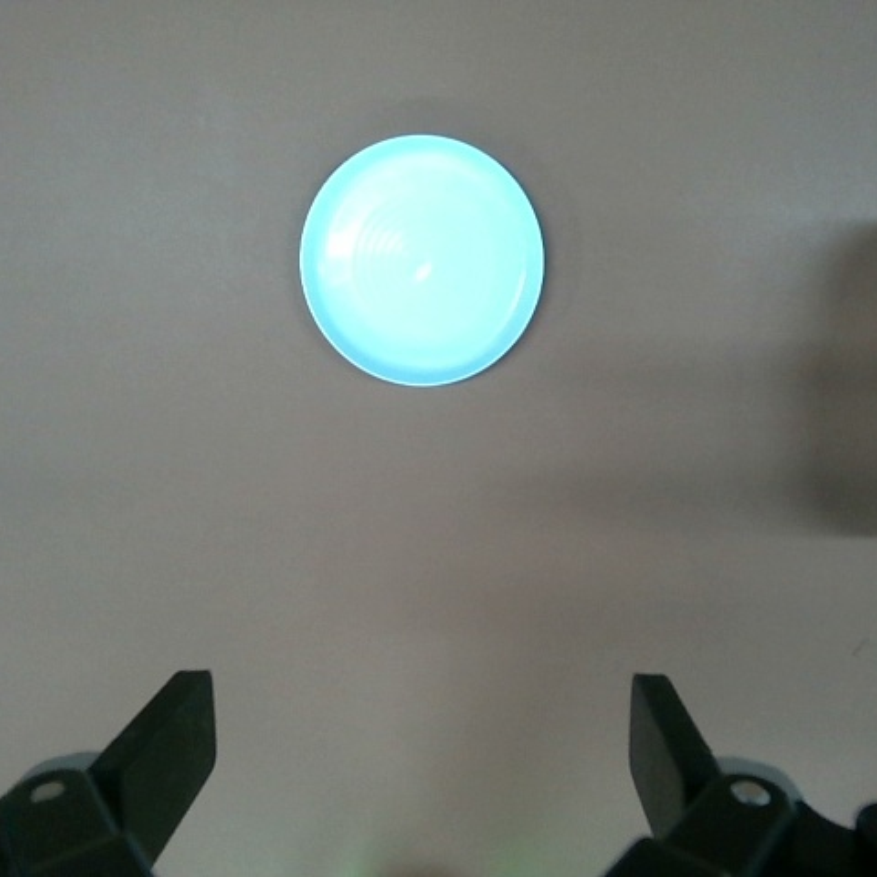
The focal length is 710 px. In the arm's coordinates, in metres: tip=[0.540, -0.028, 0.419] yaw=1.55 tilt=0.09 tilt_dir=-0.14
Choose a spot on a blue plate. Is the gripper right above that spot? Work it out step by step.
Blue plate: at (421, 256)
Where the gripper would land: (459, 429)
Offset right in the image ≈ -0.027 m
Offset up in the image ≈ 0.136 m
Image right, in the arm's axes = (cos(yaw), sin(yaw)) = (cos(1.55), sin(1.55)) = (0.021, 1.000)
Image up, in the arm's axes = (-sin(yaw), cos(yaw)) = (-1.000, 0.021)
Move = offset right · image right + offset up · image up = -0.027 · (0.021, 1.000) + 0.136 · (-1.000, 0.021) = (-0.137, -0.024) m
New position = tip + move = (0.540, -0.028) + (-0.137, -0.024) = (0.403, -0.052) m
Distance to move = √((-0.137)² + (-0.024)²) = 0.139 m
Lined up (within 0.02 m)? 0.139 ≥ 0.02, so no
